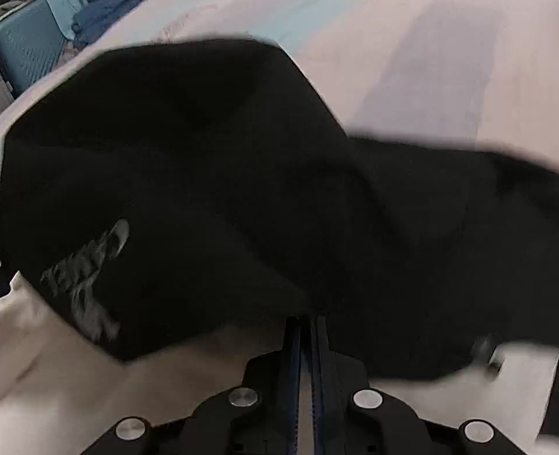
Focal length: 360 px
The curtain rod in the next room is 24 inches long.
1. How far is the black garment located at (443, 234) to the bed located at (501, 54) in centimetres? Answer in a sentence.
The distance separating the black garment located at (443, 234) and the bed located at (501, 54) is roughly 38.2 cm.
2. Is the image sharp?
No, it looks soft and blurry in places.
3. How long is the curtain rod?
24 inches
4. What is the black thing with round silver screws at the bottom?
A gripper
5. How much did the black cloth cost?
Can't tell from the photo.
